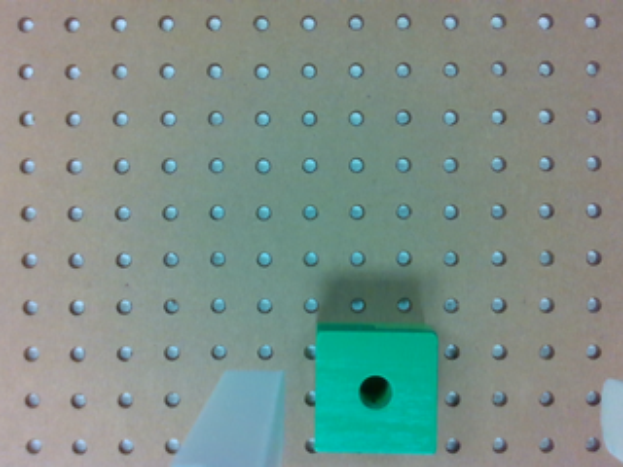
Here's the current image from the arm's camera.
How far is the green cube @ (376, 388) from where the picture was taken? -> 0.312 m
Let me know the depth of the surface at (49, 125). -> 0.325 m
If you stretched a string from the green cube @ (376, 388) straight to the surface at (139, 302), how long would it be? -> 0.136 m
What is the depth value of the surface at (456, 115)? -> 0.324 m
Can you tell how far the surface at (82, 378) is from the camera? -> 0.328 m
Depth to the surface at (240, 353), please. -> 0.327 m
Camera distance of the surface at (425, 300)? -> 0.325 m
